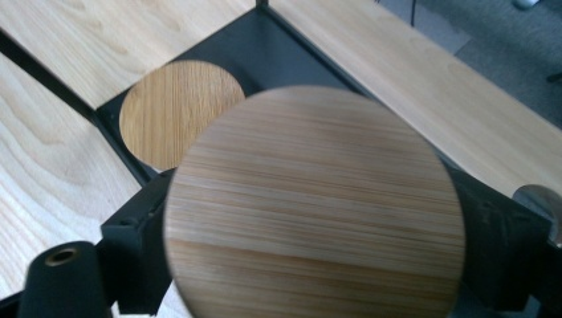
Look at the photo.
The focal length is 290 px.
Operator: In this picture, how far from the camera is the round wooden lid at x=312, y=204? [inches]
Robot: Approx. 2.8 in
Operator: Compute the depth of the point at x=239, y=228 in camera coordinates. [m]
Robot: Approx. 0.067 m
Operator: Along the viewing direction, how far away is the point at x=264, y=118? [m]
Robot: Approx. 0.076 m
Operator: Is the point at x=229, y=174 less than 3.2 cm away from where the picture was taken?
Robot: No
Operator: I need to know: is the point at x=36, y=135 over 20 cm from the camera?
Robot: Yes
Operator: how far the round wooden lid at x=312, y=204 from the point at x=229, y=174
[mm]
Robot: Approx. 21 mm
